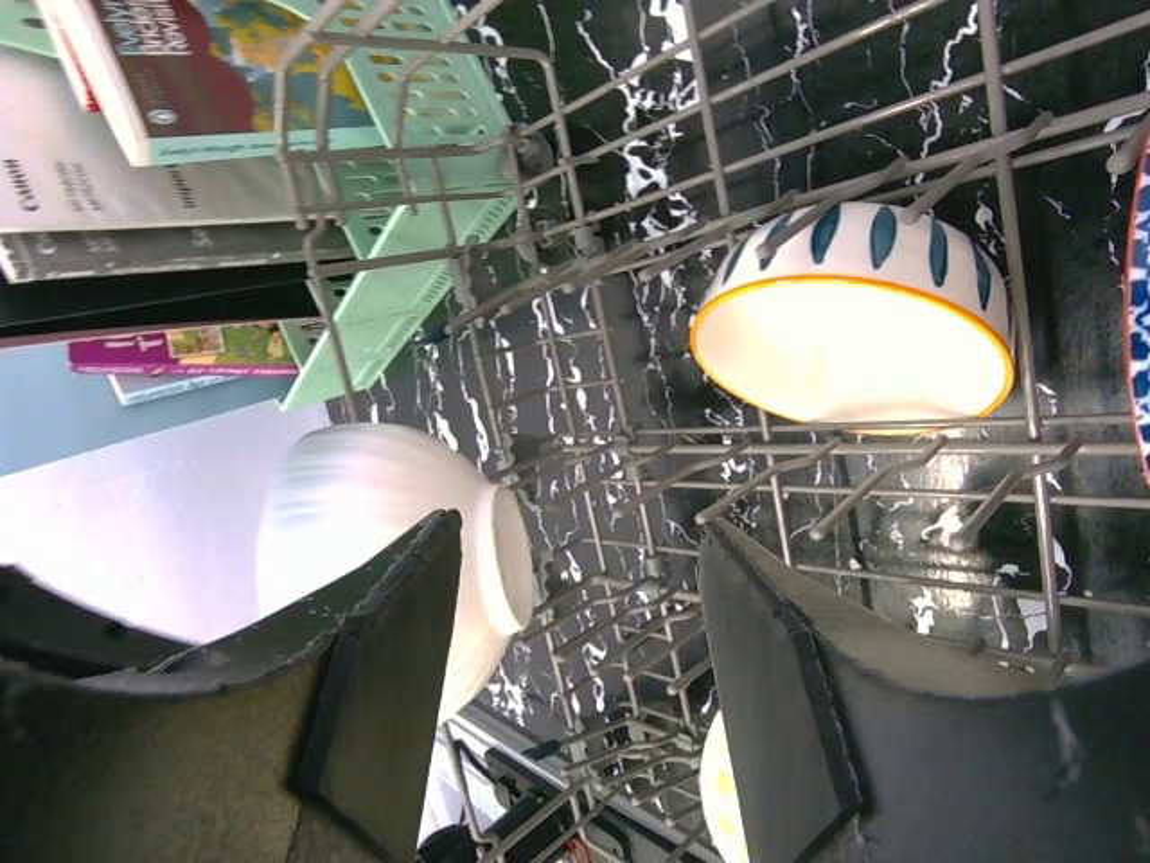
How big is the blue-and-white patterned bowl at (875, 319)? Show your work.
True size: about 10.0 cm
Opposite edges: (696, 318), (1009, 308)
Apparent size = sqrt((1009 - 696)^2 + (318 - 308)^2) = 313 px
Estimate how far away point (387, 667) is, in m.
0.095
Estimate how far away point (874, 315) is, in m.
0.271
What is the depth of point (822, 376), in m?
0.304
